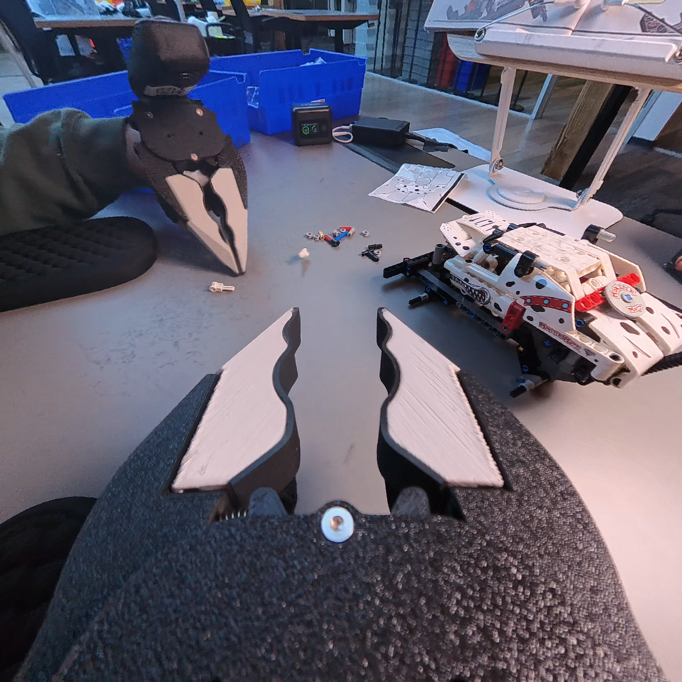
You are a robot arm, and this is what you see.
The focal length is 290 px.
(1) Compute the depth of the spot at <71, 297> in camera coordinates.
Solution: 0.285 m
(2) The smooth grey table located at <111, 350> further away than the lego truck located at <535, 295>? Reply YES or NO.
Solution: YES
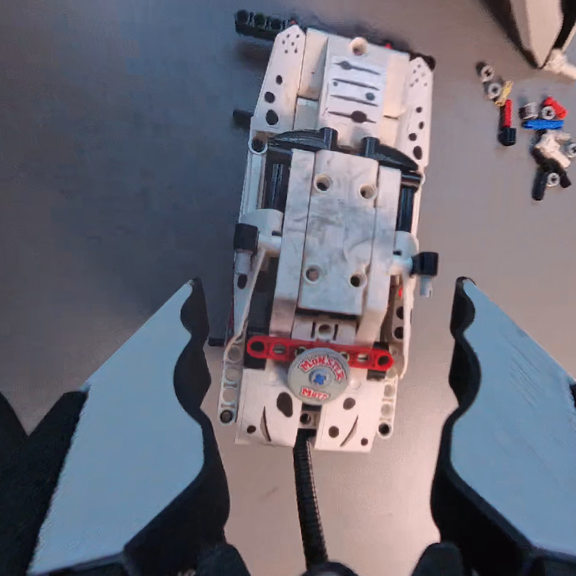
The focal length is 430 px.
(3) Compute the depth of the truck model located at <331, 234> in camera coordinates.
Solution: 0.153 m
